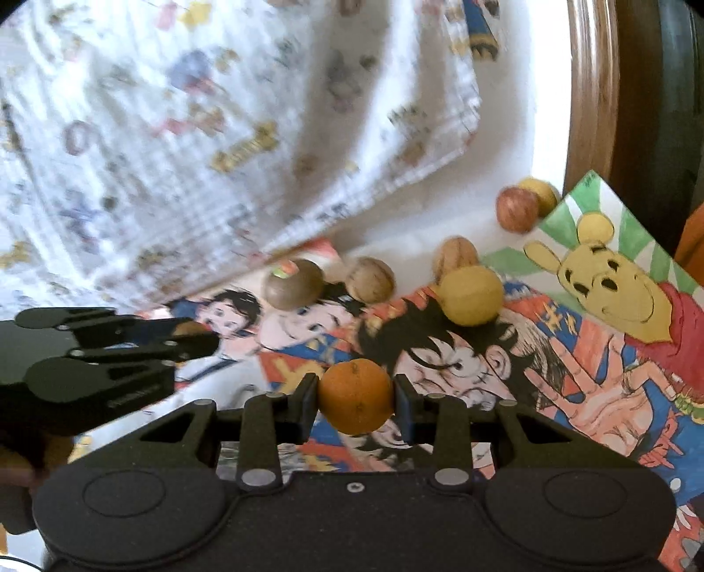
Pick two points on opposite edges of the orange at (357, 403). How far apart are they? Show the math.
Actual span ≈ 2.9 cm
Endpoints: (349, 361), (363, 435)
Span in pixels = √((363 - 349)² + (435 - 361)²) = 75 px
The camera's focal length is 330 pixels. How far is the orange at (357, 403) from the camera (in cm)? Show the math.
Distance from the camera = focal length × actual span / span in pixels = 330 × 2.9 / 75 = 12.8 cm
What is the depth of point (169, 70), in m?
0.198
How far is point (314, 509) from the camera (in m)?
0.048
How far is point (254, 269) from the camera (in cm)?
37.4
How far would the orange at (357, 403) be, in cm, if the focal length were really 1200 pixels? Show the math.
Distance from the camera = focal length × actual span / span in pixels = 1200 × 2.9 / 75 = 46.4 cm
